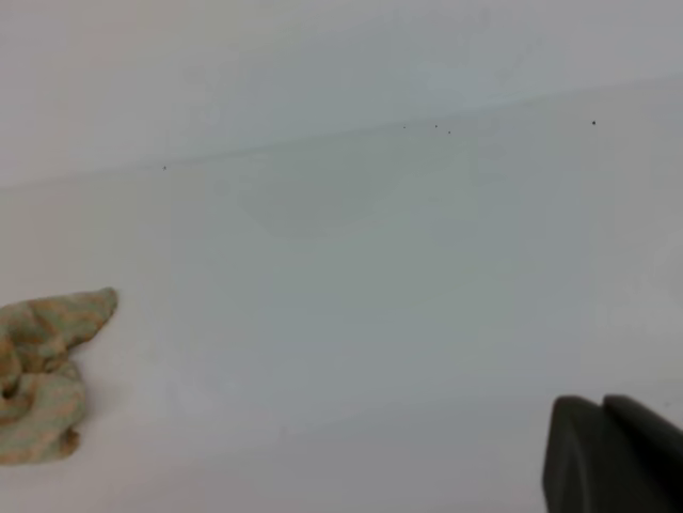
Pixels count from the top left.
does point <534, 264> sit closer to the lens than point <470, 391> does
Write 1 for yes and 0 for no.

0

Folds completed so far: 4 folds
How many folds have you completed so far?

4 folds

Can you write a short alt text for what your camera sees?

A crumpled patterned cloth lies at the left of a mostly bare, pale surface, with a dark gripper at the lower right.

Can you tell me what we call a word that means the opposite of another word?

An antonym

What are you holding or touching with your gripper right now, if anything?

I don't see anything held or touched by the part of my gripper that's in view.

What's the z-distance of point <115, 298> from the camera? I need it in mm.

463

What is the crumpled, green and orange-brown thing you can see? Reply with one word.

Cloth

